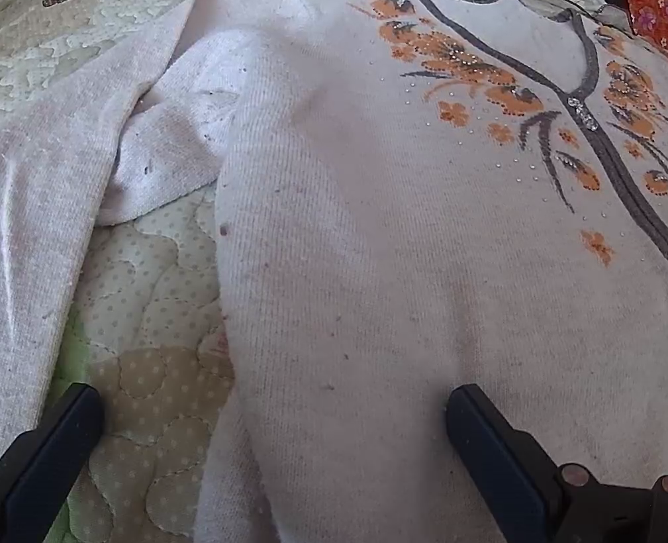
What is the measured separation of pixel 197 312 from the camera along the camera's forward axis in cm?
12.1

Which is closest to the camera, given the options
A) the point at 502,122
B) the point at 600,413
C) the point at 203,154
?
the point at 600,413

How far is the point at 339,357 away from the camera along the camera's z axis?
10.8 centimetres

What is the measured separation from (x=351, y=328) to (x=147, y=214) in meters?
0.089

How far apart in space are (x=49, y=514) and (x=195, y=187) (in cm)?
12.6

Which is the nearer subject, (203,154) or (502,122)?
(203,154)

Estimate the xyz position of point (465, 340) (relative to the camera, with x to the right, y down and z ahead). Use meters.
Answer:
(0.040, 0.021, 0.119)

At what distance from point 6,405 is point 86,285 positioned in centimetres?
5.1

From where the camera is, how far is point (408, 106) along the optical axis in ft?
0.606

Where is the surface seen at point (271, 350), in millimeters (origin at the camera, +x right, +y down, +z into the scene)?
(-16, 21, 103)

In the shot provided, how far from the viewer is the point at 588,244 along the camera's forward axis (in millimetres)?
148

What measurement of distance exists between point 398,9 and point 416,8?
0.017 m

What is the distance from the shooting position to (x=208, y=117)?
0.531 ft

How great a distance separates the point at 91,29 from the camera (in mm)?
222

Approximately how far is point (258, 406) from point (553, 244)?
125 mm

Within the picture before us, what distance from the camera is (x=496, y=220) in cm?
14.8

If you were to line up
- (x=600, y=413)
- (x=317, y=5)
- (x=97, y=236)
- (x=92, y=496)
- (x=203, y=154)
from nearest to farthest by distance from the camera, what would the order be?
1. (x=92, y=496)
2. (x=600, y=413)
3. (x=97, y=236)
4. (x=203, y=154)
5. (x=317, y=5)

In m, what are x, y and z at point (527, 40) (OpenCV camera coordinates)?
(0.153, -0.171, 0.247)

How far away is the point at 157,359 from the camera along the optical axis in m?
0.110

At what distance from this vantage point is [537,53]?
0.780 ft

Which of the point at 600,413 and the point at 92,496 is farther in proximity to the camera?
the point at 600,413

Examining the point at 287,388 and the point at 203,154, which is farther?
the point at 203,154

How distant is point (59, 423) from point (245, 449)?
0.046m
